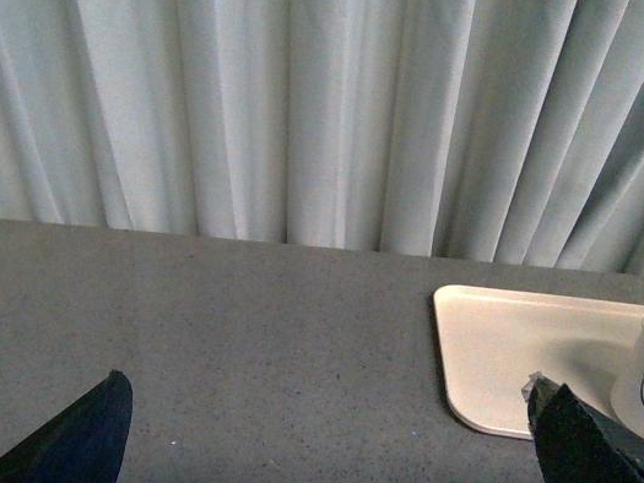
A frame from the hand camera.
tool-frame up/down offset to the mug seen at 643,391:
down by 20.0cm
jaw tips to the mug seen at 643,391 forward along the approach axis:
22.1cm
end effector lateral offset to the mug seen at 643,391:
right by 28.5cm
